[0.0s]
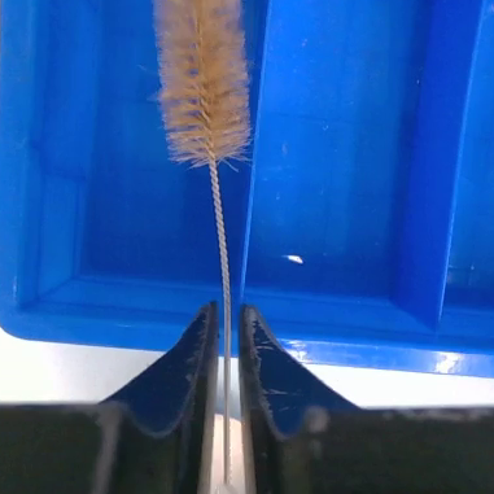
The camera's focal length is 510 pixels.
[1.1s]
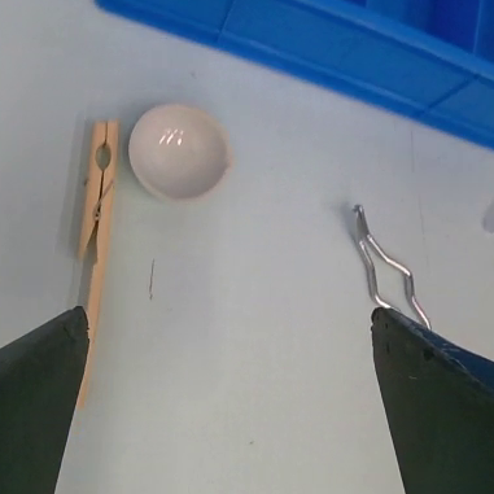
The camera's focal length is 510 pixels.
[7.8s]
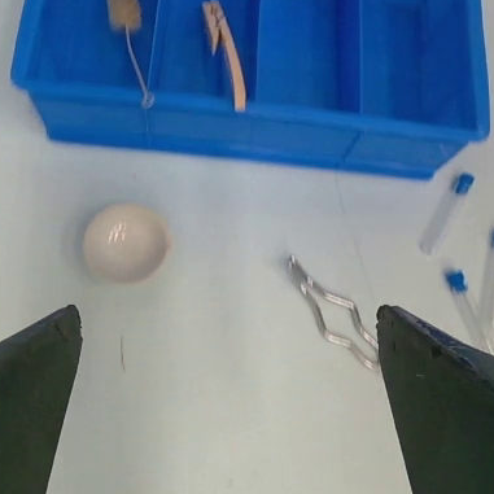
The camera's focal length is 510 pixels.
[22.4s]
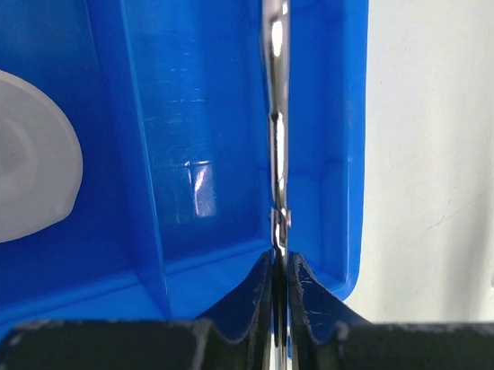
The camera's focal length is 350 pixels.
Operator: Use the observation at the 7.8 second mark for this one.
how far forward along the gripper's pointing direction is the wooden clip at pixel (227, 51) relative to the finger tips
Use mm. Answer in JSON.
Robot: {"value_mm": 287}
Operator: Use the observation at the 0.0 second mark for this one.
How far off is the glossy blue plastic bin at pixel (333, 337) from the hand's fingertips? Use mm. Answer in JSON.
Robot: {"value_mm": 57}
